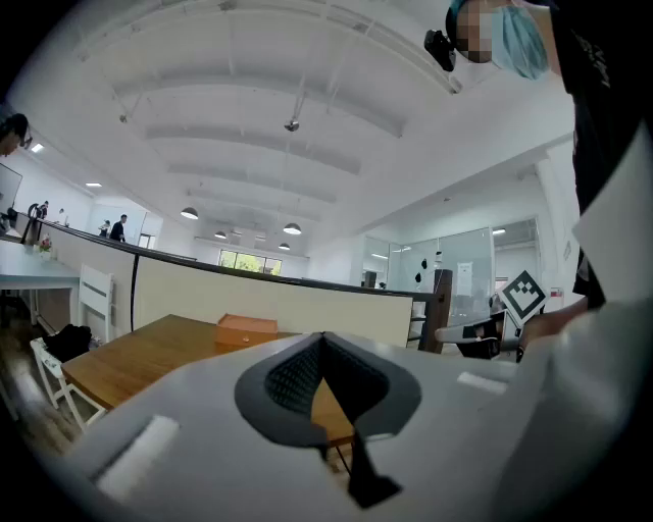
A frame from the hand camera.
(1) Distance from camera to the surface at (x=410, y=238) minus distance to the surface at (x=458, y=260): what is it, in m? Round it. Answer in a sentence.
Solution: The surface at (x=410, y=238) sits deeper in the scene than the surface at (x=458, y=260), by 1.3 m.
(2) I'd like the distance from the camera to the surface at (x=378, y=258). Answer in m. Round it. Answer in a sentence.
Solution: The distance from the camera to the surface at (x=378, y=258) is 4.2 m.
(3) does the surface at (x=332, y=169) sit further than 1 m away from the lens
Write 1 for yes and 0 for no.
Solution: 1
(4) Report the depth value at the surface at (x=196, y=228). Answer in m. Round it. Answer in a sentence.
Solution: The image puts the surface at (x=196, y=228) at a depth of 4.6 m.
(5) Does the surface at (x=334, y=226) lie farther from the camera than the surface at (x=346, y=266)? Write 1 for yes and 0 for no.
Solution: 1
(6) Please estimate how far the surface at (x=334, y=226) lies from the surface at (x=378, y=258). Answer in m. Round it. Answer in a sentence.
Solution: The distance of the surface at (x=334, y=226) from the surface at (x=378, y=258) is about 1.6 m.
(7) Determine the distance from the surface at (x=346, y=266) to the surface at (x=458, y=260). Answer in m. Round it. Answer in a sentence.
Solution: The vector from the surface at (x=346, y=266) to the surface at (x=458, y=260) has a length of 2.7 m.
